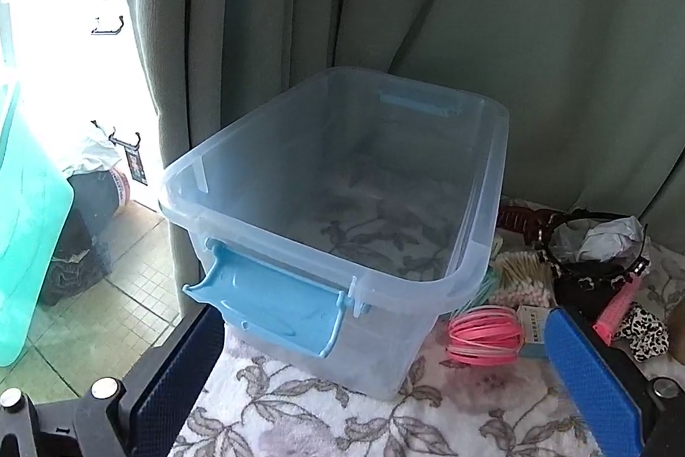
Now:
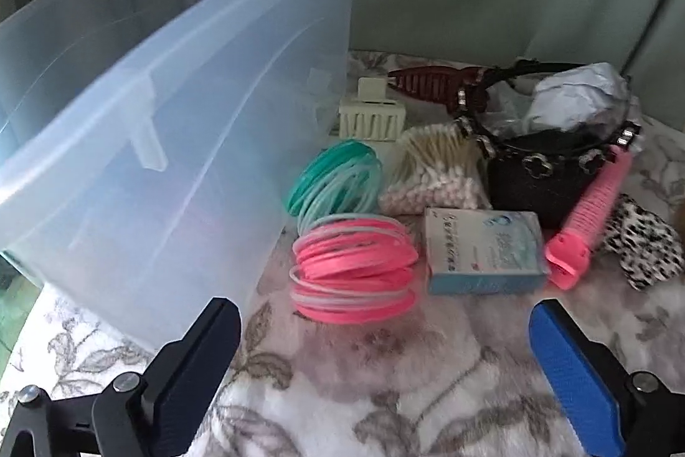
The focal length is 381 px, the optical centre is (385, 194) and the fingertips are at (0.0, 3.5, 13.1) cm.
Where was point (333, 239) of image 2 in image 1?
[477, 320]
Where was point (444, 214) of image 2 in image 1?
[530, 309]
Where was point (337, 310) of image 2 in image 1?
[480, 357]
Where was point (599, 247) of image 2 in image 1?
[617, 334]
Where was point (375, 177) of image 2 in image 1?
[494, 286]
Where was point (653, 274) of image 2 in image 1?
[649, 351]
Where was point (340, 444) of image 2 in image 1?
[472, 438]
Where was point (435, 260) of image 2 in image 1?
[526, 335]
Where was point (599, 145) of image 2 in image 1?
[623, 273]
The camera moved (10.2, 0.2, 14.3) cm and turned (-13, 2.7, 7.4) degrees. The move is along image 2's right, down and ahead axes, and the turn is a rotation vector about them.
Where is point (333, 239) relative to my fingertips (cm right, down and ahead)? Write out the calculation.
In image 1: (477, 320)
Lens distortion: too large to triangulate
Estimated depth ≈ 17.9 cm
Right of the camera = (x − centre x) × depth / focal length = (333 − 385) × 17.9 / 381 = -2.4 cm
Down from the camera = (y − centre y) × depth / focal length = (239 − 194) × 17.9 / 381 = 2.1 cm
From the fingertips = (right, down, depth) − fingertips = (-2.4, 2.1, 17.9) − (0.0, 3.5, 13.1) = (-2.4, -1.4, 4.8) cm
Would the fingertips close on that exact spot? no
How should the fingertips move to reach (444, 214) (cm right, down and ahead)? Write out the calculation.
In image 1: (530, 309)
Lens distortion: too large to triangulate
Estimated depth ≈ 23.1 cm
Right of the camera = (x − centre x) × depth / focal length = (444 − 385) × 23.1 / 381 = 3.6 cm
Down from the camera = (y − centre y) × depth / focal length = (214 − 194) × 23.1 / 381 = 1.2 cm
From the fingertips = (right, down, depth) − fingertips = (3.6, 1.2, 23.1) − (0.0, 3.5, 13.1) = (3.6, -2.3, 10.0) cm
Would the fingertips close on that exact spot? no
